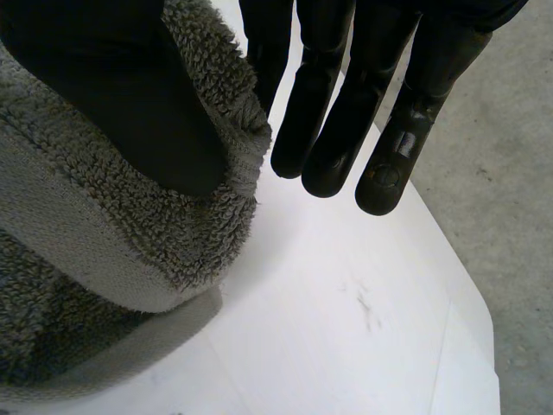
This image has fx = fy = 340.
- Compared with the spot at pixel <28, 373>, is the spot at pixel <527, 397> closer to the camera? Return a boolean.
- false
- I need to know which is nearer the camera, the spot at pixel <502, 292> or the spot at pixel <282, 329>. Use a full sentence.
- From the camera's viewpoint, the closer of the spot at pixel <502, 292> and the spot at pixel <282, 329> is the spot at pixel <282, 329>.
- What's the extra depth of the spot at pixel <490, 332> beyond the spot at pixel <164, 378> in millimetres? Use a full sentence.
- In this image, the spot at pixel <490, 332> is behind the spot at pixel <164, 378> by roughly 392 mm.
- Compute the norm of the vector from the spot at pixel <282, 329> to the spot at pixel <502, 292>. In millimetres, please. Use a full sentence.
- The estimated distance from the spot at pixel <502, 292> to the spot at pixel <282, 329> is 558 mm.
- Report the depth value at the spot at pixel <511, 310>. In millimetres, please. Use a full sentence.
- Seen from the camera, the spot at pixel <511, 310> lies at a depth of 602 mm.
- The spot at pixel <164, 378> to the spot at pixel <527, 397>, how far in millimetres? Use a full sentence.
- From the spot at pixel <164, 378> to the spot at pixel <527, 397> it is 755 mm.
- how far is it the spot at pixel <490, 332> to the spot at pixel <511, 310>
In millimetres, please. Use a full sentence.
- The spot at pixel <511, 310> lies at a distance from the spot at pixel <490, 332> of about 91 mm.
